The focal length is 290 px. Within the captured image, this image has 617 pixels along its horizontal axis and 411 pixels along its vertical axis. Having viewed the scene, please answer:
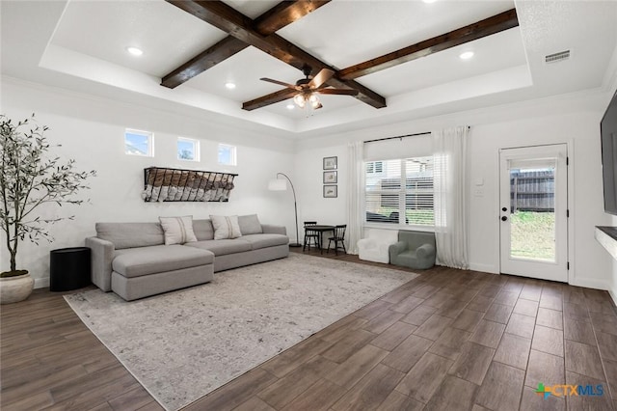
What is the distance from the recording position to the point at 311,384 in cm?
189

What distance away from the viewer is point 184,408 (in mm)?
1662

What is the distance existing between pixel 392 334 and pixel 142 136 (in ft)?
16.5

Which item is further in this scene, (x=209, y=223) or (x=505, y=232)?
(x=209, y=223)

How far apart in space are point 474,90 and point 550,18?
6.69 feet

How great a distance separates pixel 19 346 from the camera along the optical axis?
2.35 meters

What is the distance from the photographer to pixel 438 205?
5.23 m

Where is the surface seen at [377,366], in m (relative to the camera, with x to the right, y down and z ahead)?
(0.51, 1.18, 2.10)

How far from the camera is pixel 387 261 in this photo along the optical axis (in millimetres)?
5426

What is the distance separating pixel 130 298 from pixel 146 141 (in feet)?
9.61

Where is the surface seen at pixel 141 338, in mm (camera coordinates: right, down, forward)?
(-1471, 1166, 2514)

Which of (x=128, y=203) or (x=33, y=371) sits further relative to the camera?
(x=128, y=203)

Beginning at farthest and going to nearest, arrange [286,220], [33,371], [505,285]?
[286,220] > [505,285] > [33,371]

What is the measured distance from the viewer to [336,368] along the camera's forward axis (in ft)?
6.81

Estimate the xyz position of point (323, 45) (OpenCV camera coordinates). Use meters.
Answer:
(0.18, -1.95, 3.50)

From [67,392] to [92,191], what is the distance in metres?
3.41

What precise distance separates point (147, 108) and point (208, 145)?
126 cm

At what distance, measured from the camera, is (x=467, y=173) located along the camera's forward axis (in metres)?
4.96

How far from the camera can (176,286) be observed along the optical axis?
3785 mm

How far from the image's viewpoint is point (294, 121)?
22.3 ft

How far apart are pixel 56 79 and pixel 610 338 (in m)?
6.73

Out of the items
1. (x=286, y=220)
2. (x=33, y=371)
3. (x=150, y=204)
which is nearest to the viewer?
(x=33, y=371)

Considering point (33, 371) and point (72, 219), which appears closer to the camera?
point (33, 371)
